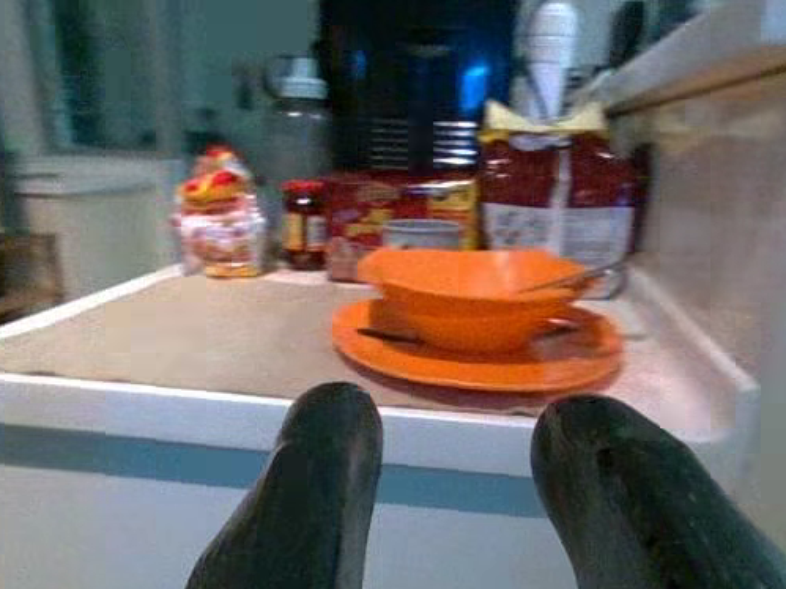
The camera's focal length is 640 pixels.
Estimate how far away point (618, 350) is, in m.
0.457
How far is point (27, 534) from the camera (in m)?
0.471
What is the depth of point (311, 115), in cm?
80.8
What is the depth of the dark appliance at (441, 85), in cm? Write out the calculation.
Real span ≈ 23.9 cm
Endpoints: (329, 85), (509, 85)
Apparent span = 509 - 329 = 180 px
Depth = focal length · real span / apparent span = 640 · 23.9 / 180 = 85.0 cm
